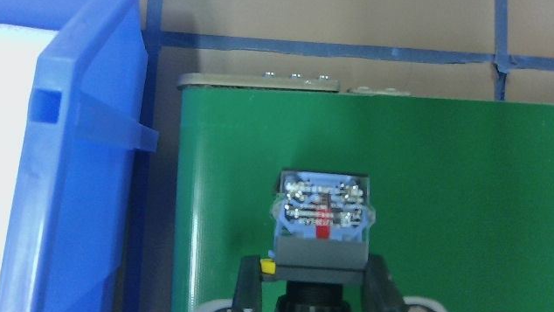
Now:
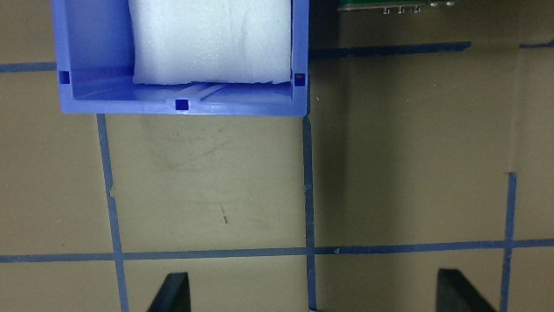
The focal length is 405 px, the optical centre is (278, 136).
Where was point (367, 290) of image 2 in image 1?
out of view
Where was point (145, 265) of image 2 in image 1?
out of view
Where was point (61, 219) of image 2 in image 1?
out of view
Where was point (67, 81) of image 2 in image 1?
out of view
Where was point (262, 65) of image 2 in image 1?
out of view
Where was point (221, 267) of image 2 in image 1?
out of view
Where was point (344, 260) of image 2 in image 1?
out of view
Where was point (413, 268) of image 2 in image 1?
out of view
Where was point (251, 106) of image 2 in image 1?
out of view
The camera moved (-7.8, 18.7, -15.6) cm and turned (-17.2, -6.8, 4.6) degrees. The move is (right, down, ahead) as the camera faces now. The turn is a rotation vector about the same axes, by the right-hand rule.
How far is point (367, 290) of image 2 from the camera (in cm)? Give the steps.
In image 1: out of view, so can't triangulate
Depth ≈ 50.9 cm
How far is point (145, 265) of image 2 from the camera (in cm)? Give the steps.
In image 1: out of view, so can't triangulate
Depth ≈ 51.0 cm
